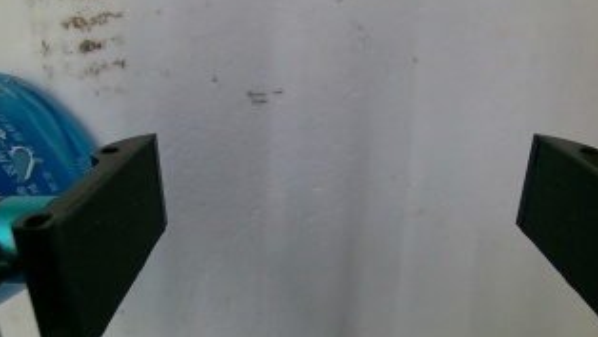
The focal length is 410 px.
Between point (80,212) and point (581,23), the nearer to the camera turns out to be point (80,212).
The photo places point (558,282) at a depth of 20 centimetres.
Point (174,200) has a depth from the camera of 20 centimetres.
Relative to the camera, point (452,288) sits at a depth of 20 centimetres.
A straight line from point (418,271) to point (581,23) would be 13 centimetres long.
From where the picture was taken, point (322,317) is about 20 centimetres away.
Point (322,317) and point (80,212) sit about 16 centimetres from each other.
